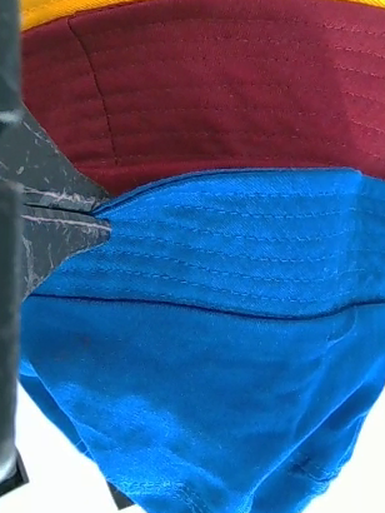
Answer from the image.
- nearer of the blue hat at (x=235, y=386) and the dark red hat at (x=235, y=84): The dark red hat
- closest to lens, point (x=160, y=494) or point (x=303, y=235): Point (x=303, y=235)
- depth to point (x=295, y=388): 195 mm
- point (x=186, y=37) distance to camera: 149 mm
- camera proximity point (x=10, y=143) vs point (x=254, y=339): Point (x=10, y=143)
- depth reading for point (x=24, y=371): 180 mm
